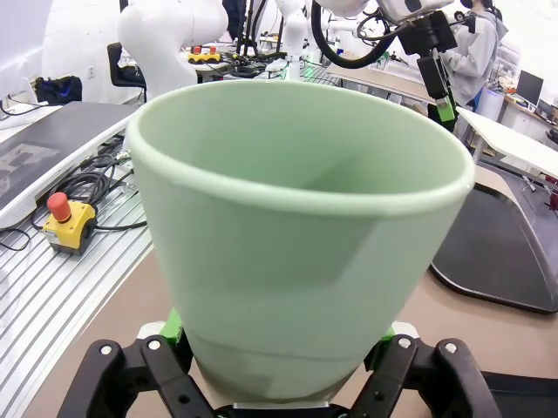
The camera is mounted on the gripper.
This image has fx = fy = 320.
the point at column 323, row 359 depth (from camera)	75 mm.
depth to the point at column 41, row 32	801 mm.
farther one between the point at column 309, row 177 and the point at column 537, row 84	The point at column 537, row 84.
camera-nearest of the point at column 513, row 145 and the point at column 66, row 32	The point at column 513, row 145.
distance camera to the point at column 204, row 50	1824 mm.
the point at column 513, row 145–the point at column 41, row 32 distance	1947 mm.
